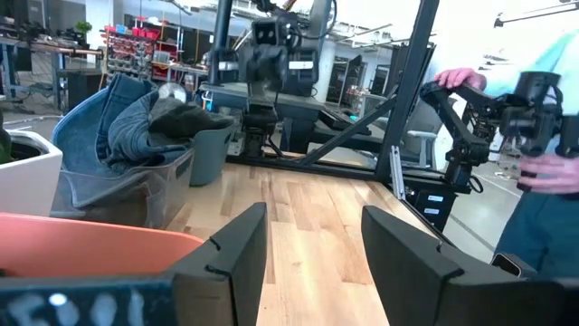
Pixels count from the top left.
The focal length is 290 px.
Query: Point to a white pot. Answer in JSON.
Result: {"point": [23, 177]}
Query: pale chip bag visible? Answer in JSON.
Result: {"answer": false}
